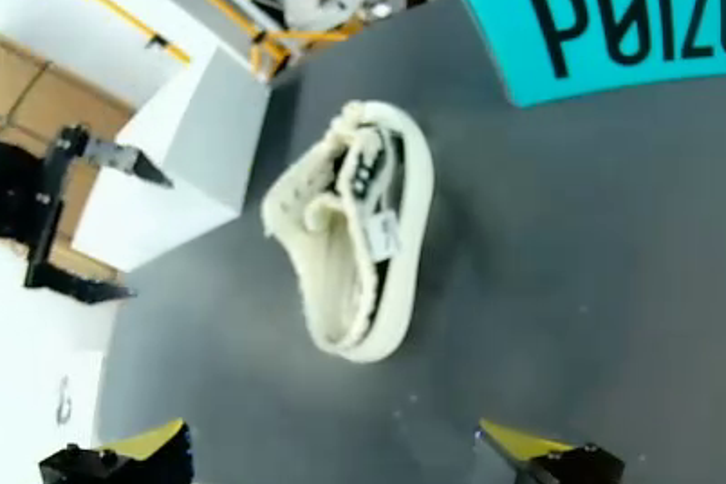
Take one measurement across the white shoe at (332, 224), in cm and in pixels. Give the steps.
Actual span: about 13.7 cm
Edge pixels: (262, 213), (421, 240)
Span in the image = sqrt((421 - 262)^2 + (240 - 213)^2) = 161 px
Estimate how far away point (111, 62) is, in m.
1.462
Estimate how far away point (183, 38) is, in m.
1.764
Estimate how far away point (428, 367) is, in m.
0.289
